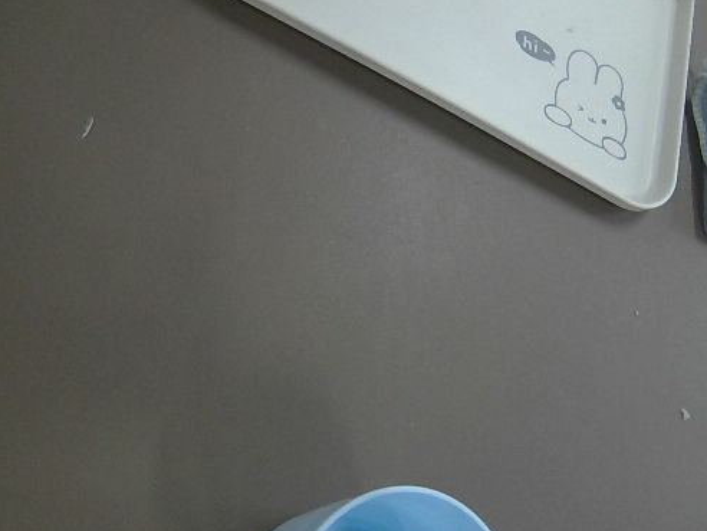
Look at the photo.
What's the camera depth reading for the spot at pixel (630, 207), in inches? about 14.4 inches
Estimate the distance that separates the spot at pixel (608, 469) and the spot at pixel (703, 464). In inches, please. about 2.6 inches
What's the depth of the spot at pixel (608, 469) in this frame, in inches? about 12.6 inches
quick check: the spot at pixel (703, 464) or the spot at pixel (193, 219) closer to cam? the spot at pixel (193, 219)
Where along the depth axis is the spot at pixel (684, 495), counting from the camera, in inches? about 13.2 inches
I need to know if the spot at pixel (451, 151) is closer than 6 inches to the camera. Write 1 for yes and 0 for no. 0
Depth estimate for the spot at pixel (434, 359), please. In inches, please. about 12.0 inches
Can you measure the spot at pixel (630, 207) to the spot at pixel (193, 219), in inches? about 9.3 inches
